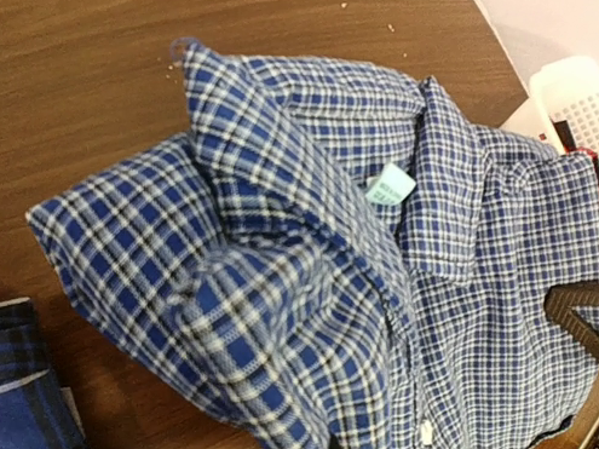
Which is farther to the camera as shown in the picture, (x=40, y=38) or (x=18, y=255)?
(x=40, y=38)

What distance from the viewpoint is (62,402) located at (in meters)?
0.161

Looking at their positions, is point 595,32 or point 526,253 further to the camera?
point 595,32

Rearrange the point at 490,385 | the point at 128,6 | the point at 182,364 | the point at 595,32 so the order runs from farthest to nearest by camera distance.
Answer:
1. the point at 595,32
2. the point at 128,6
3. the point at 490,385
4. the point at 182,364

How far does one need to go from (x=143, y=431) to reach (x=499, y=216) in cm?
24.2

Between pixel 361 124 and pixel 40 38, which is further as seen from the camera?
pixel 40 38

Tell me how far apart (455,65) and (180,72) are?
314 mm

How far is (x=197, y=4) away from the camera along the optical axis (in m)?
0.304

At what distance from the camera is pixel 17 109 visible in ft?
0.742

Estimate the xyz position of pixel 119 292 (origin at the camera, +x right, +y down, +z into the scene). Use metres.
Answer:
(-0.044, 0.016, 0.092)

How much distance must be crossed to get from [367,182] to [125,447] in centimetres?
21.0

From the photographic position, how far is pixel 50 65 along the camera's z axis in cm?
24.2

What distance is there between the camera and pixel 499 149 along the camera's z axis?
206mm

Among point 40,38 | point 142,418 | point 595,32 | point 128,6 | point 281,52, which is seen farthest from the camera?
point 595,32

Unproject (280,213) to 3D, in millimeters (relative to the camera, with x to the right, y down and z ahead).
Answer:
(-5, -3, 111)

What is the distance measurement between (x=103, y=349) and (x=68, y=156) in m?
0.126

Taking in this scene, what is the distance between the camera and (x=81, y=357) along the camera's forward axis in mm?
213

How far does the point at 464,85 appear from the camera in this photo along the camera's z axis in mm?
425

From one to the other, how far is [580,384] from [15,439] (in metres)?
0.317

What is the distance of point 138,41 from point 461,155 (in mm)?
244

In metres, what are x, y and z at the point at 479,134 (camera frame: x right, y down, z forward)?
(0.097, -0.049, 0.203)

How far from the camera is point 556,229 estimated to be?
0.195m

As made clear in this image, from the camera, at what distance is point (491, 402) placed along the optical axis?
0.197 meters
